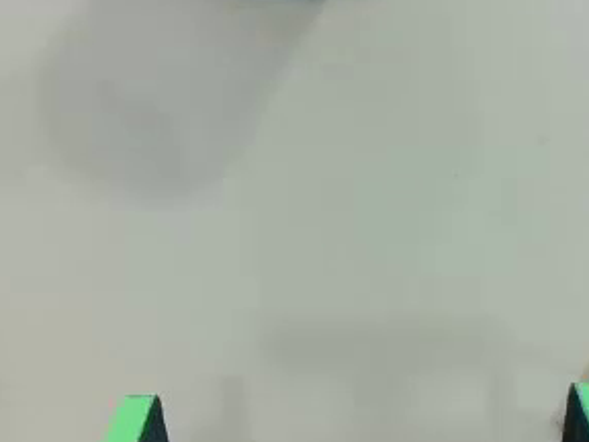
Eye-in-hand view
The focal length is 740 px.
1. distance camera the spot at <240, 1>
10.9 inches
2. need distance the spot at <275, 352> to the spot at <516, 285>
3.7 inches
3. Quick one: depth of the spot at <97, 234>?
10.4 inches
